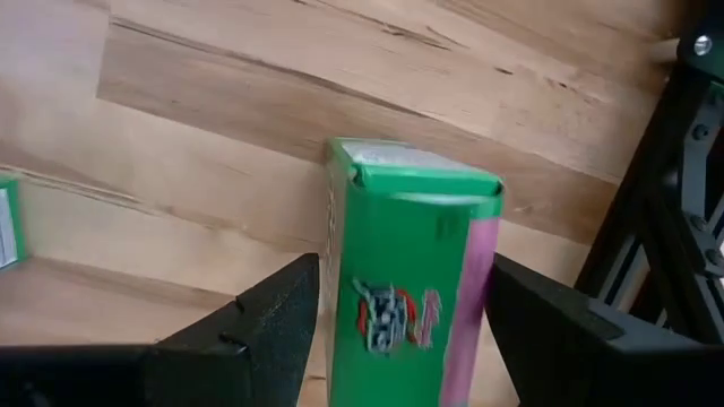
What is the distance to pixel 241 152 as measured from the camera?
194mm

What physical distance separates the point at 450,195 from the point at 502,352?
4.2 cm

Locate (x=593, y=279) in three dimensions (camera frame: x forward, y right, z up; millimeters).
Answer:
(242, 149, -50)

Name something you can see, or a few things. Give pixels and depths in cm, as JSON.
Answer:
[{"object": "upright green cereal carton", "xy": [413, 284], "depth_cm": 8.9}]

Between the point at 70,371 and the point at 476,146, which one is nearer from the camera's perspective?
the point at 70,371

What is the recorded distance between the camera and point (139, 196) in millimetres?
192

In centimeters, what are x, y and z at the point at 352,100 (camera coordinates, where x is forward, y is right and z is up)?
(19.7, -0.9, 5.6)

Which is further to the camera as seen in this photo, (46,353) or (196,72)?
(196,72)

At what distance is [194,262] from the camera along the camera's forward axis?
8.09 inches

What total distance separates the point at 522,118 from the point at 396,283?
0.167 m

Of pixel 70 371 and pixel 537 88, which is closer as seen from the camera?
pixel 70 371

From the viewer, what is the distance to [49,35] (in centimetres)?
16.7

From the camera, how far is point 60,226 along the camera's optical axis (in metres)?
0.189

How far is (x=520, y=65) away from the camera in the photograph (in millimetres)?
207

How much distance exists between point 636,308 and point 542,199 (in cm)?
10.1

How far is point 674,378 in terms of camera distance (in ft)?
0.151

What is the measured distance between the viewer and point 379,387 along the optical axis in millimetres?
96

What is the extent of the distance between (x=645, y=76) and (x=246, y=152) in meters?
0.240
